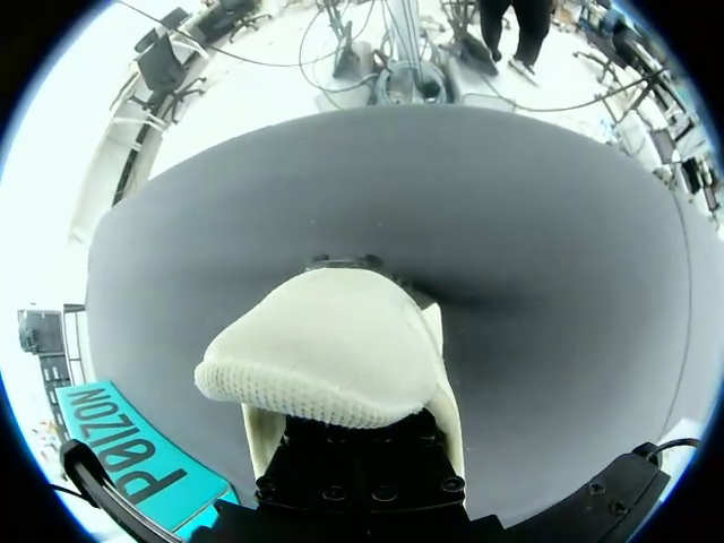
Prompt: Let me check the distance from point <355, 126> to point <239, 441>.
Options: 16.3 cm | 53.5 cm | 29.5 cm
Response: 29.5 cm

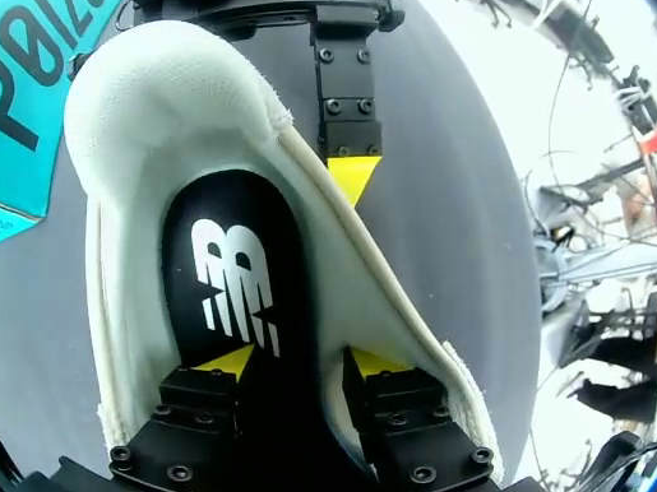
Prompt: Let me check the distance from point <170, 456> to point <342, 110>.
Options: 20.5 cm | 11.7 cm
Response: 11.7 cm

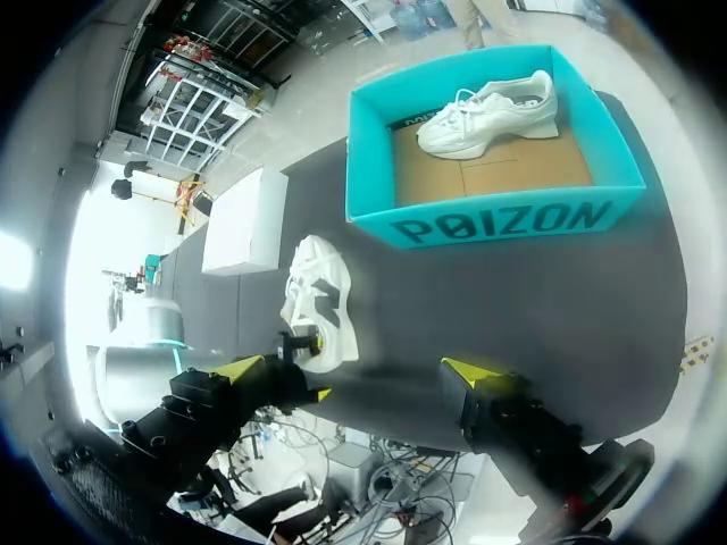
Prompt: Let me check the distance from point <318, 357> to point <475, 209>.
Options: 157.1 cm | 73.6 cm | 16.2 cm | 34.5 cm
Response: 34.5 cm

